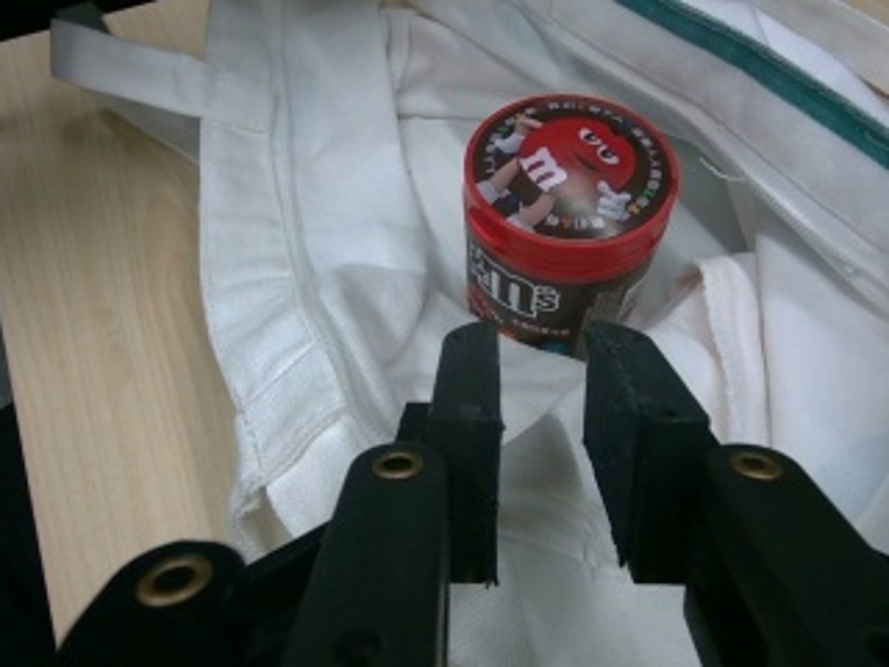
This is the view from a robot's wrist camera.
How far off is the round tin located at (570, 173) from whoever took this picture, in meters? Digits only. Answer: 0.175
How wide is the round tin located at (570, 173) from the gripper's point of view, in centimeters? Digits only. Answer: 5.6
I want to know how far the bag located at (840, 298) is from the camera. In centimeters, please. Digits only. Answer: 18.9
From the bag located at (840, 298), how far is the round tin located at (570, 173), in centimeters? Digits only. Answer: 9.4
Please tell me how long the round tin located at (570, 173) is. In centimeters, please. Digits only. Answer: 8.1
